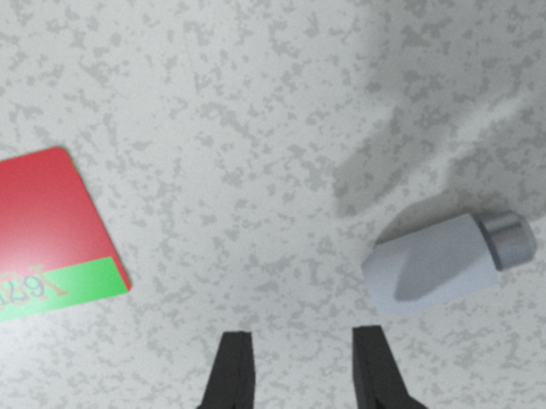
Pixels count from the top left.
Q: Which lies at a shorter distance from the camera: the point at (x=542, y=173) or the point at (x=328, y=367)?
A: point at (x=542, y=173)
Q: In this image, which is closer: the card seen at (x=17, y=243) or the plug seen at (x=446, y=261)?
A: plug
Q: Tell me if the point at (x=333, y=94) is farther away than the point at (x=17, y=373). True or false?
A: False
